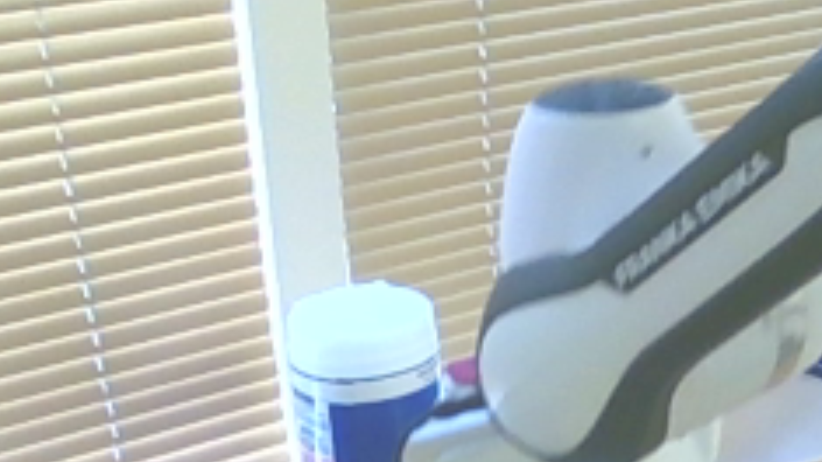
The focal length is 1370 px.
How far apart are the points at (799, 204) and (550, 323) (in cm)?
12.0
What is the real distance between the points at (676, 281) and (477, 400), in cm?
22.0
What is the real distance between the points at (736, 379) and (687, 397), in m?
0.035
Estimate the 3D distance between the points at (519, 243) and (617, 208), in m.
0.054
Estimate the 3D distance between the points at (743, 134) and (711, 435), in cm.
33.7
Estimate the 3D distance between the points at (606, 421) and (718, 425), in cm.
25.3
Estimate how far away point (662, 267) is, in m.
0.513
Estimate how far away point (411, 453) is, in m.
0.712
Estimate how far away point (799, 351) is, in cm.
61.7
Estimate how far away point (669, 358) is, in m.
0.526
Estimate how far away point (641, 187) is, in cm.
63.6
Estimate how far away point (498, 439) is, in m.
0.718
